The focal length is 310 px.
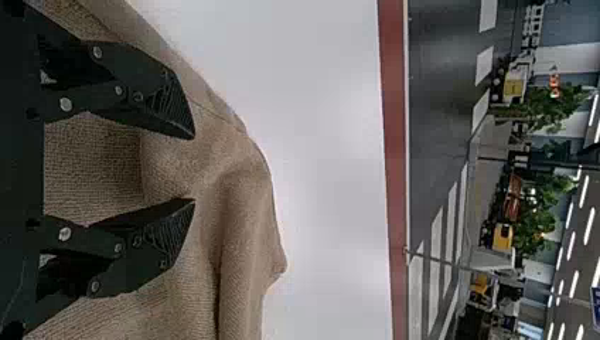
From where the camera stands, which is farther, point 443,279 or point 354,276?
point 443,279

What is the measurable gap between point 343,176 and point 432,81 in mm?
3605

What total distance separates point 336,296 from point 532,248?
423.78 inches

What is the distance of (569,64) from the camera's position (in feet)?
37.932

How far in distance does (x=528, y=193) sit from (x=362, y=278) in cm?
1354.7

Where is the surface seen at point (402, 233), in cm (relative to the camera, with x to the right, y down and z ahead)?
(111.8, 70.2, 334.2)

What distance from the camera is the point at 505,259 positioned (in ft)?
20.568

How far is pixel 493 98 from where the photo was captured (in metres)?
7.512

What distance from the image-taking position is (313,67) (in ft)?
1.129

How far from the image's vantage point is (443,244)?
4.982 metres

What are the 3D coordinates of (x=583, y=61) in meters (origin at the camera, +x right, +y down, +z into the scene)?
(10.542, -3.982, 11.307)

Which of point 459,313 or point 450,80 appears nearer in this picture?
point 450,80

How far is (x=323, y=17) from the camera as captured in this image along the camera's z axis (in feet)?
1.127

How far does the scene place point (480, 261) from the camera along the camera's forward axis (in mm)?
6618

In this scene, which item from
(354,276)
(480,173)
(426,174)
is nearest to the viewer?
(354,276)

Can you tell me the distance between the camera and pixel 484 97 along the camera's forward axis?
22.180 ft

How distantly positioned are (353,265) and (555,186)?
13773 millimetres

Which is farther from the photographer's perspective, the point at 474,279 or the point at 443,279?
the point at 474,279

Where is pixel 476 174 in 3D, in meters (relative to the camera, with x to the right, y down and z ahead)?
(3.904, 0.139, 6.760)

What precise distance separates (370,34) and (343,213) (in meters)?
0.253

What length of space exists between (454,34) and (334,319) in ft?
15.224

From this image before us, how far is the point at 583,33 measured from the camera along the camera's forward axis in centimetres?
1108.7

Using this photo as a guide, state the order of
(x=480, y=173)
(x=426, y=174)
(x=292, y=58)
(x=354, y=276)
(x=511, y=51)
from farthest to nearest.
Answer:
1. (x=511, y=51)
2. (x=480, y=173)
3. (x=426, y=174)
4. (x=354, y=276)
5. (x=292, y=58)
